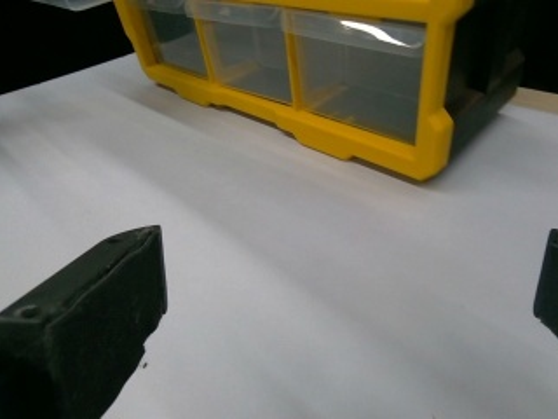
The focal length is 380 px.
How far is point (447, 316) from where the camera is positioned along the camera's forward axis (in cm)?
18.0

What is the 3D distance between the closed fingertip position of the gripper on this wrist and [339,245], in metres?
0.121

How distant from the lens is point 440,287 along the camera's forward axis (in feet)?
0.637

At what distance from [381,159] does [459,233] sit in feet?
0.259

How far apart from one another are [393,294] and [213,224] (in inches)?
5.09

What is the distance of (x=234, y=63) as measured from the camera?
0.362 metres

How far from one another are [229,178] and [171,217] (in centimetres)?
5.5

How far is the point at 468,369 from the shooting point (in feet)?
0.521

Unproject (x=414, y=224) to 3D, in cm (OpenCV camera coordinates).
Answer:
(8.5, 0.9, 23.3)

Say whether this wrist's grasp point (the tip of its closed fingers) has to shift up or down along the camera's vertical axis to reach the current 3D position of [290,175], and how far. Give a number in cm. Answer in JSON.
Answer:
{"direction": "up", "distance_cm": 3.3}

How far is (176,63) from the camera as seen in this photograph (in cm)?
44.2

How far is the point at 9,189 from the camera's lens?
0.343 m

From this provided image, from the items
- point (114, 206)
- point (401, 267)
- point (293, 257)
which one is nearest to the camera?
point (401, 267)

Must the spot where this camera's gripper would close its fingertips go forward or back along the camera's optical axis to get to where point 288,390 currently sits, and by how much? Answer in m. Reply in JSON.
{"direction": "forward", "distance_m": 0.056}

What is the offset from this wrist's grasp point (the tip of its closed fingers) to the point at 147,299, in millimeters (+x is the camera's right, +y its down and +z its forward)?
(-46, 12, -29)

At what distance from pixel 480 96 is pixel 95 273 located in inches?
10.55

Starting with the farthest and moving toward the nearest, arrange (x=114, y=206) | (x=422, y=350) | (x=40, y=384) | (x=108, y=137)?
(x=108, y=137) > (x=114, y=206) > (x=422, y=350) > (x=40, y=384)

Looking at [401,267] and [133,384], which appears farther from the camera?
[401,267]

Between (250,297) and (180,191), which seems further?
(180,191)

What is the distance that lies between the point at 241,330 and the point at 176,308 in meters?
0.042

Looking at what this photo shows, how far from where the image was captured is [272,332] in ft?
0.628

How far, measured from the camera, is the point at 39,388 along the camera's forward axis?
5.8cm

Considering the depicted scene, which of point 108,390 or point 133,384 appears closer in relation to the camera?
point 108,390

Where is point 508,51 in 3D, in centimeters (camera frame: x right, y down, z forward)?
(17.0, -11.7, 26.6)

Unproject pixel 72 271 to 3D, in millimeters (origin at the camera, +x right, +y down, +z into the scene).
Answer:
(-36, 11, 70)

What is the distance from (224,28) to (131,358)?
1.093 feet

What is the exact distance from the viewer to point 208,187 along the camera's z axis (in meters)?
0.300
